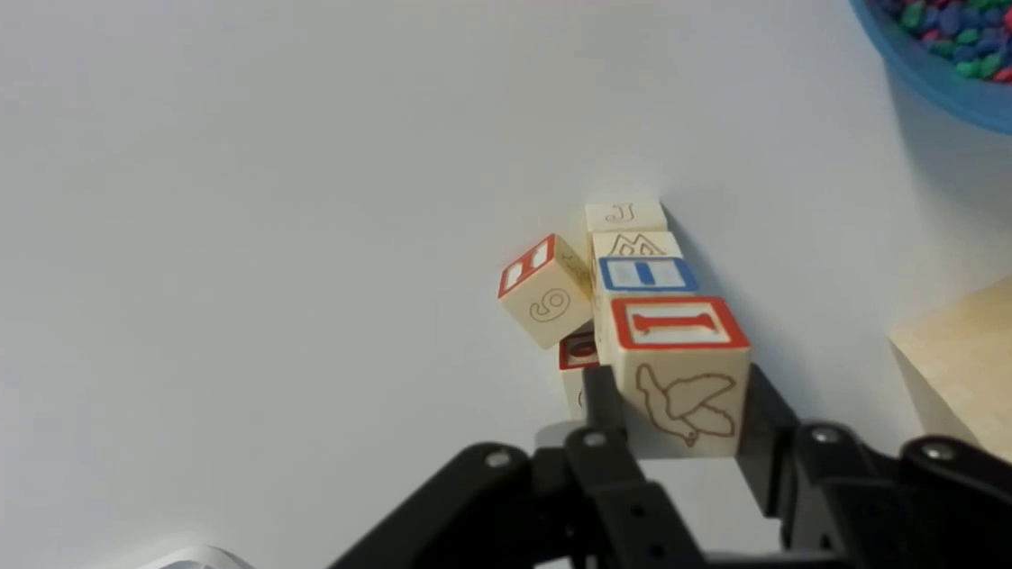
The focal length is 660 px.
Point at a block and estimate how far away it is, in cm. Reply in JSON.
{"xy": [546, 282], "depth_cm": 25.7}
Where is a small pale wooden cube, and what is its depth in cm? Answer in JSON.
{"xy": [682, 349], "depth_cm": 15.3}
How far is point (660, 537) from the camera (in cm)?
9.2
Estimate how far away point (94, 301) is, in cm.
29.4
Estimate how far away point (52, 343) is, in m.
0.304
